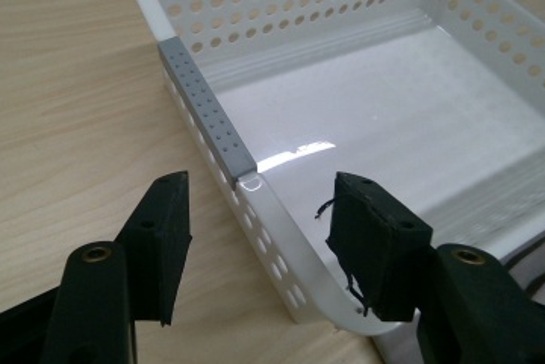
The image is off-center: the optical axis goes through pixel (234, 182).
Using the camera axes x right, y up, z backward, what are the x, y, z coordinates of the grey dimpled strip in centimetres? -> [0.0, 0.9, -12.4]
